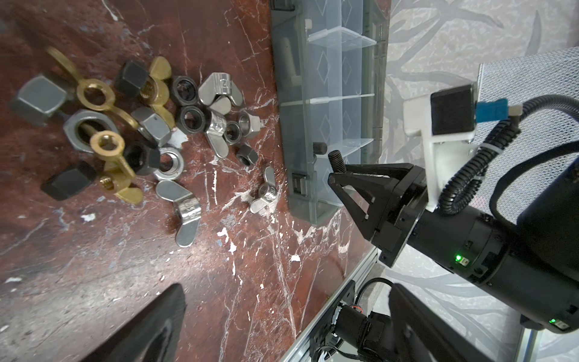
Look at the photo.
Tell me the distance from the camera to the loose nuts at (150, 125). I need it in mm. A rough figure will do.
135

Does the gap between the lens and the tabletop at (94, 266) exceed 100 millimeters?
Yes.

Which is at less depth: the spot at (254, 46) or the spot at (140, 190)?
spot at (140, 190)

how far away is the spot at (272, 217) from the camera in this shot
I need it in mm. A rough figure will do.
274

